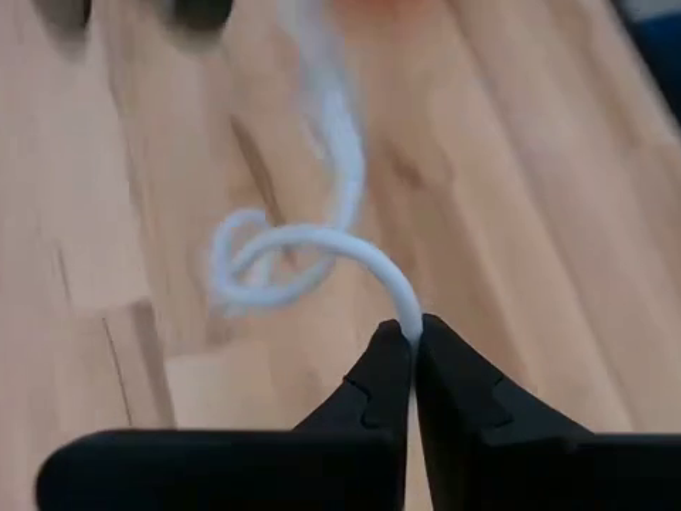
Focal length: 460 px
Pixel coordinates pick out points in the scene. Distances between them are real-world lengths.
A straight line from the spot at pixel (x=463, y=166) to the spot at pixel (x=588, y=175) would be 89 mm long.
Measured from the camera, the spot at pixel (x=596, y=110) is 314 mm away.
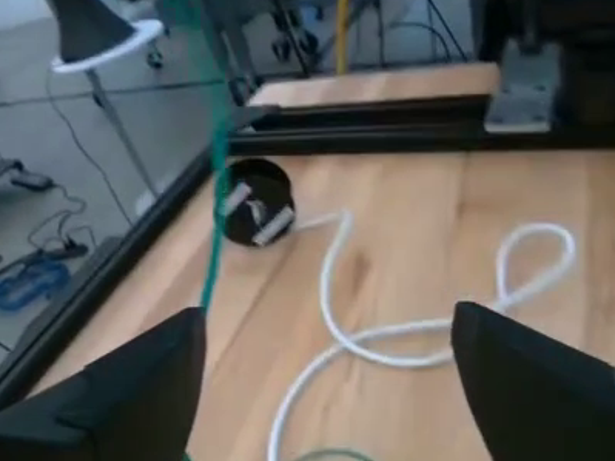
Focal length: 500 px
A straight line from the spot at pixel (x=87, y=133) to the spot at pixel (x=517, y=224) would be 2920 mm long.
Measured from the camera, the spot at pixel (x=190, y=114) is 2618 mm away.
